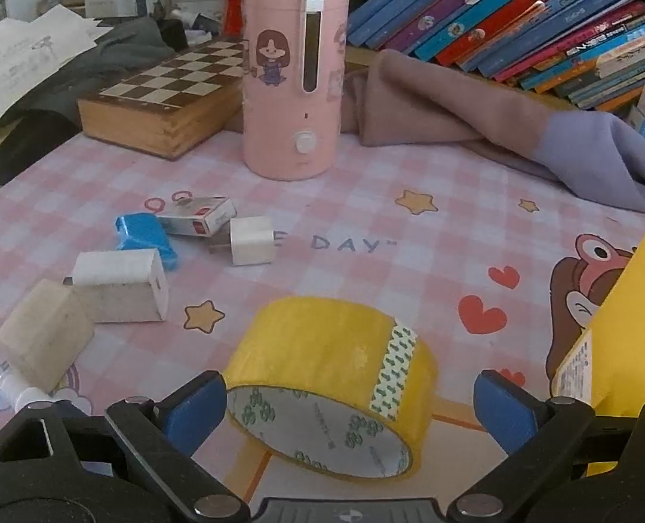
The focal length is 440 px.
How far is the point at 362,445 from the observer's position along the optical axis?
202 mm

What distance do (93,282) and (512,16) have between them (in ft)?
1.769

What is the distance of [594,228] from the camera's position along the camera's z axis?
36.8 cm

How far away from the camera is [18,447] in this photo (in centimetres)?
6.6

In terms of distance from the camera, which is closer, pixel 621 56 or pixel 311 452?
pixel 311 452

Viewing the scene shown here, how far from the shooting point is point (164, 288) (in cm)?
26.7

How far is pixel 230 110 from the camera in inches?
17.87

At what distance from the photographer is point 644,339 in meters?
0.148

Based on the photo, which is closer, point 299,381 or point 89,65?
point 299,381

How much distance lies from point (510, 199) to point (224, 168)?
267 millimetres

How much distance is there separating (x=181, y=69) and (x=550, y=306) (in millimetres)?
457

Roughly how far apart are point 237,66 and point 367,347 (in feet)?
1.391

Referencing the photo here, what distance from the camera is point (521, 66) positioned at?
0.501 m

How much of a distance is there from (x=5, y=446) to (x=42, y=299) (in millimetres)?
189

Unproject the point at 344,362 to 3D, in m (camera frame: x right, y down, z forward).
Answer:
(0.008, 0.036, 0.158)

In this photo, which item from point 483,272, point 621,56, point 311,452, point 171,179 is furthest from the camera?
point 621,56

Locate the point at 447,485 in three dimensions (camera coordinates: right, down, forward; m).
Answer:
(0.062, 0.113, 0.198)

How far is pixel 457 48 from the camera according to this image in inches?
20.50

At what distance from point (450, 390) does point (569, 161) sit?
29.1 centimetres

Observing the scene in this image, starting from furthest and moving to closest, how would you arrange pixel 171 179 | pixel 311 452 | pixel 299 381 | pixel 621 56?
pixel 621 56, pixel 171 179, pixel 311 452, pixel 299 381

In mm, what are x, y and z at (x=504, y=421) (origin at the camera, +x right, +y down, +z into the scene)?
(48, 43, 106)

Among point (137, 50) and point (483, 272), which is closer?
point (483, 272)

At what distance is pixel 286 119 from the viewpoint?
34.7 centimetres
